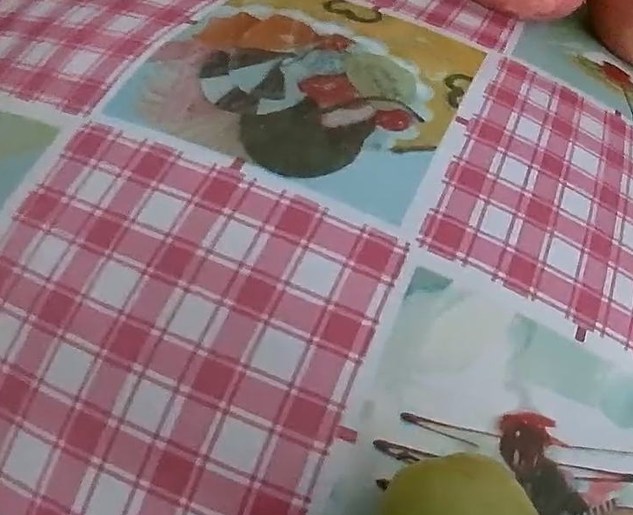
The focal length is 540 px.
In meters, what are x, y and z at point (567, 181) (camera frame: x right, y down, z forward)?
(0.091, -0.032, 0.185)

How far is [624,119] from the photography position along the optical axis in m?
0.219

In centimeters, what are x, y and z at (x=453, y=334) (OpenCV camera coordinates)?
(3.9, 2.2, 14.7)

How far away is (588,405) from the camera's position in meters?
0.141

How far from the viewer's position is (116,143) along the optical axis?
0.168 meters

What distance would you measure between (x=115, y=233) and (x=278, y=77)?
0.081 metres

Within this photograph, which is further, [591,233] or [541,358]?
[591,233]

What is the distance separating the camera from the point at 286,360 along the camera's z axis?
0.138m

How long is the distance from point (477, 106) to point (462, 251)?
71mm

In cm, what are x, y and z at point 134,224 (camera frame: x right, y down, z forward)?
(-5.4, -1.2, 15.3)

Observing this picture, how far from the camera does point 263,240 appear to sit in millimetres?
155

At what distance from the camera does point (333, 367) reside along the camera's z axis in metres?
0.138

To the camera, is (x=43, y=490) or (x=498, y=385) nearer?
(x=43, y=490)

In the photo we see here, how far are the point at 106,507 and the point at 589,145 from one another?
212mm

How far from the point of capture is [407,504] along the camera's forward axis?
3.71 inches

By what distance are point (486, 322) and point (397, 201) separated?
1.87 inches

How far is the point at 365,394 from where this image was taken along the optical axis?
0.136 m

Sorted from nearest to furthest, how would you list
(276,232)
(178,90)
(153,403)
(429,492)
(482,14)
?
(429,492) → (153,403) → (276,232) → (178,90) → (482,14)

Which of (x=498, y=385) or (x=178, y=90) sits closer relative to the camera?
(x=498, y=385)

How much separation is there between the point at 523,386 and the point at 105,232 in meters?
0.131

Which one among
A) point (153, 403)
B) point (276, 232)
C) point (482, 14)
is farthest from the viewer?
point (482, 14)

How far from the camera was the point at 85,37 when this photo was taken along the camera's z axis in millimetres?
194

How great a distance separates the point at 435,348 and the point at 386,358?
1.5 centimetres
